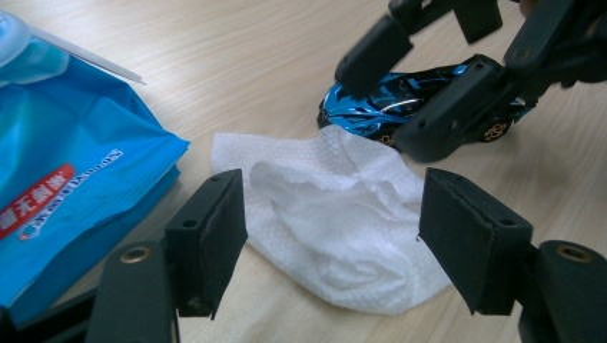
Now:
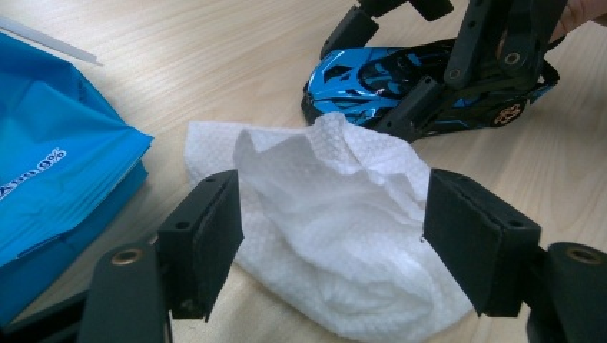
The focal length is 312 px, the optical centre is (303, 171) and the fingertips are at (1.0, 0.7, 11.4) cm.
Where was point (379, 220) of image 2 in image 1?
[369, 216]
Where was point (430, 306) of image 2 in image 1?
[404, 280]
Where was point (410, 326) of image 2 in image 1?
[388, 295]
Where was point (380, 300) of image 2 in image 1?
[365, 277]
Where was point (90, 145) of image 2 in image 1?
[140, 147]
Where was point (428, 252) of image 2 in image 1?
[409, 242]
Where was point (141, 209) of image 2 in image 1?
[174, 201]
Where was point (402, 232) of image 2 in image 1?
[388, 226]
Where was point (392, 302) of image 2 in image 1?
[376, 279]
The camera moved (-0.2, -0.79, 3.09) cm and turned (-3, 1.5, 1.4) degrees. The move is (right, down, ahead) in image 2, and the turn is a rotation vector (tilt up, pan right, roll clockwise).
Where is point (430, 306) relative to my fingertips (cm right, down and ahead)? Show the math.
Same point in image 1: (404, 280)
Lens distortion: small
With the camera's turn undone = (404, 280) rotated by (3, -1.5, -1.4) degrees = (396, 259)
Shift in y = 259 - 306 = -47 px
Pixels from centre = 259 - 171 = 88 px
Depth = (focal length · move down - pixels from centre · move ahead) / shift = (312 · (-0.79) - 88 · 3.09) / (-47) = (-246.48 - 271.92) / (-47) = -518.4 / (-47) = 11.0 cm
Right of the camera = (x - centre x) · depth / focal length = (430 - 303) · 11.0 / 312 = 4.5 cm
Down from the camera = (y - centre y) · depth / focal length = (306 - 171) · 11.0 / 312 = 4.8 cm
From the fingertips = (right, down, depth) - fingertips = (4.5, 4.8, 11.0) - (1.0, 0.7, 11.4) = (3.5, 4.1, -0.4) cm
Would the fingertips close on that exact spot? no
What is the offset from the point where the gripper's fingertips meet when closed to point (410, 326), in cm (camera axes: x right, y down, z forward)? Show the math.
Same point in image 1: (388, 295)
Lens distortion: small
With the camera's turn undone = (388, 295) rotated by (3, -1.5, -1.4) degrees = (380, 274)
Shift in y = 274 - 326 = -52 px
Pixels from centre = 274 - 171 = 103 px
Depth = (focal length · move down - pixels from centre · move ahead) / shift = (312 · (-0.79) - 103 · 3.09) / (-52) = (-246.48 - 318.27) / (-52) = -564.75 / (-52) = 10.9 cm
Right of the camera = (x - centre x) · depth / focal length = (410 - 303) · 10.9 / 312 = 3.7 cm
Down from the camera = (y - centre y) · depth / focal length = (326 - 171) · 10.9 / 312 = 5.4 cm
From the fingertips = (right, down, depth) - fingertips = (3.7, 5.4, 10.9) - (1.0, 0.7, 11.4) = (2.7, 4.7, -0.5) cm
Would the fingertips close on that exact spot? no
